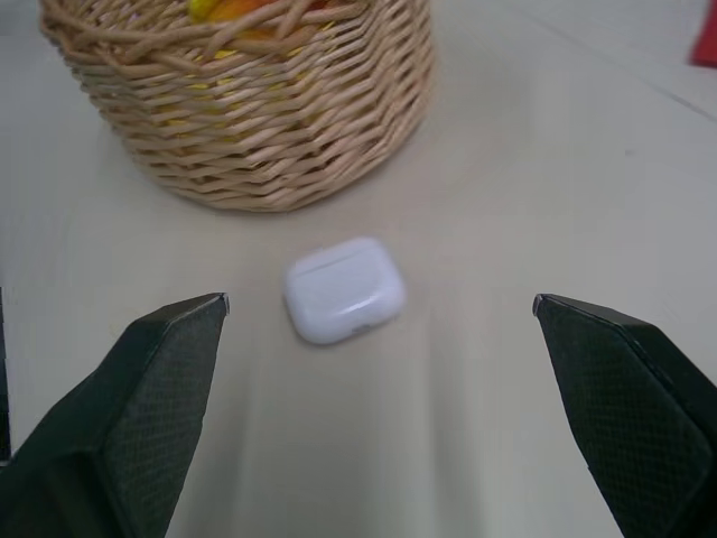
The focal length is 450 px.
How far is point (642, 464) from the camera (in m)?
0.065
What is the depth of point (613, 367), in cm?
7.3
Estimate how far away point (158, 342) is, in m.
0.069
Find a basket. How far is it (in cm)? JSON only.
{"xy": [240, 120], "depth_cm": 20.0}
